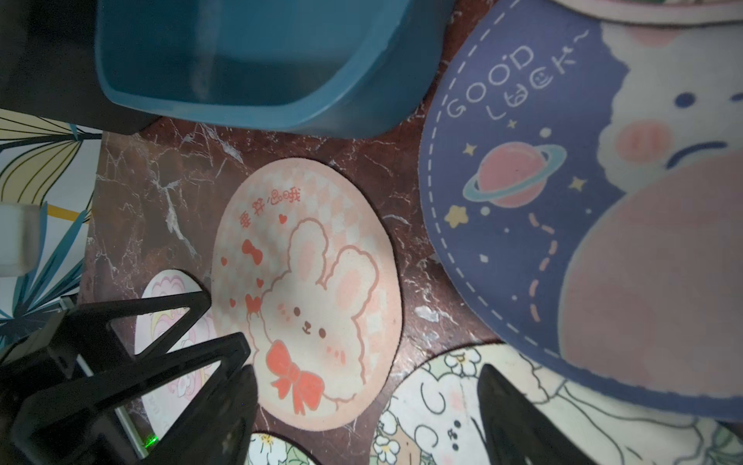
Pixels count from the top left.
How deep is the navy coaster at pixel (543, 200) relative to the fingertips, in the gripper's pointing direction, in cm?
4.6 cm
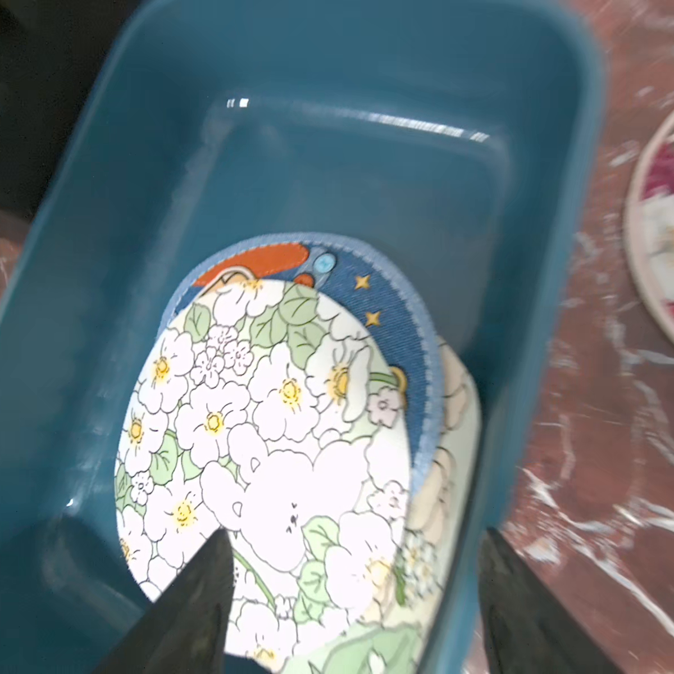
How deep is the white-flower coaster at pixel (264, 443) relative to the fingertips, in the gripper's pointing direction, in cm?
9.0 cm
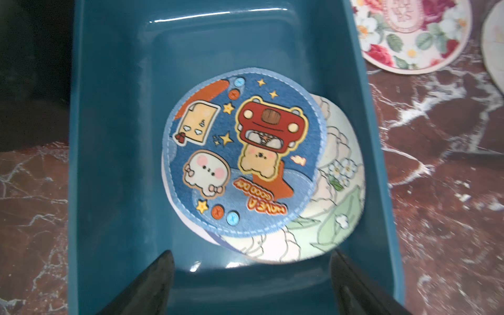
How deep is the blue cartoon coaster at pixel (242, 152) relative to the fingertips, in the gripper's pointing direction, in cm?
11.0 cm
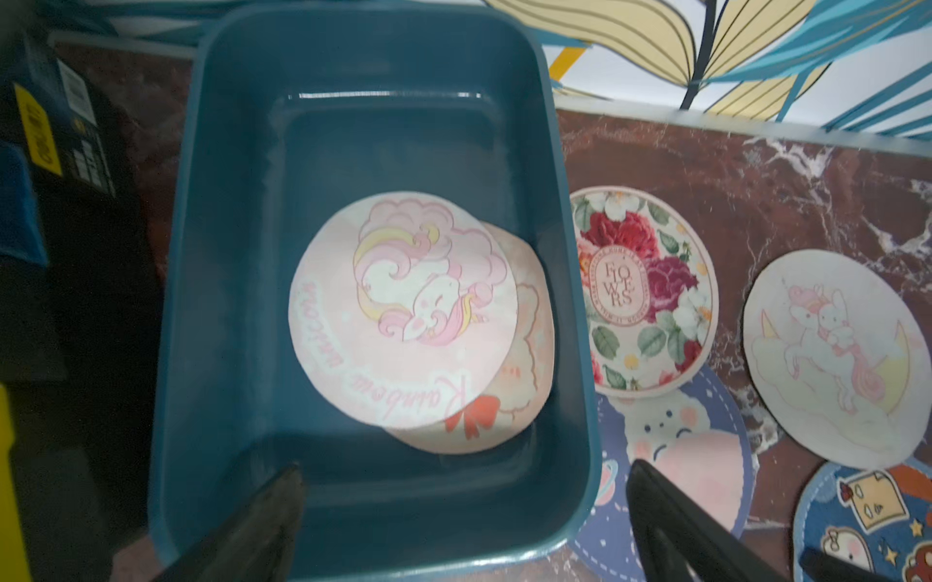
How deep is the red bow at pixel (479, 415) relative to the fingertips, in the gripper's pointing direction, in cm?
12.2 cm
